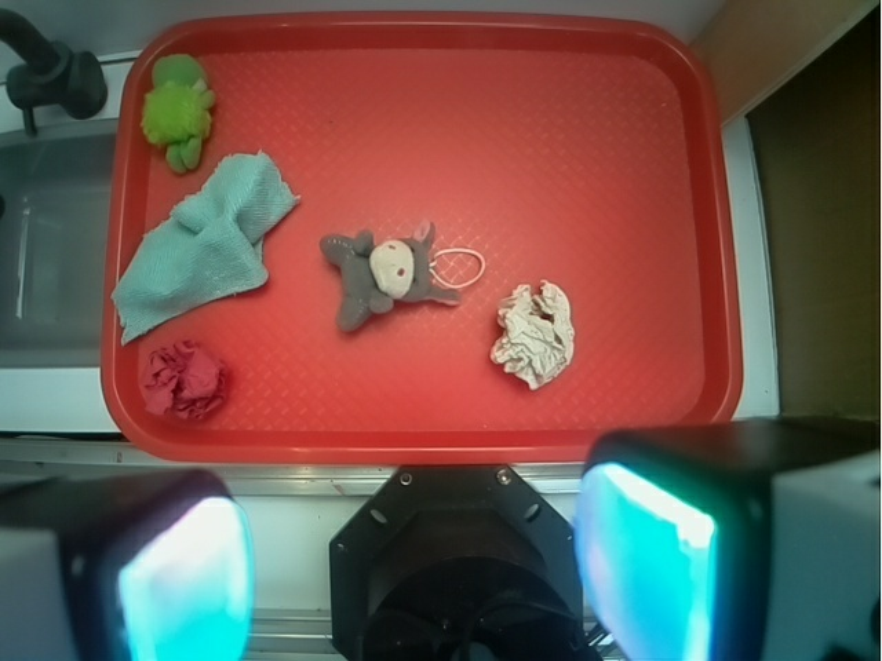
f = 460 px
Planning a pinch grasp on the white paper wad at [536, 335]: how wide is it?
roughly 4.4 centimetres
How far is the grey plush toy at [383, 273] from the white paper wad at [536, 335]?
roughly 10.0 centimetres
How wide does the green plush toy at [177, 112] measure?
roughly 4.6 centimetres
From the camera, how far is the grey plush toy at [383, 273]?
roughly 25.5 centimetres
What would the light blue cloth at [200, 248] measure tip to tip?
roughly 14.4 centimetres
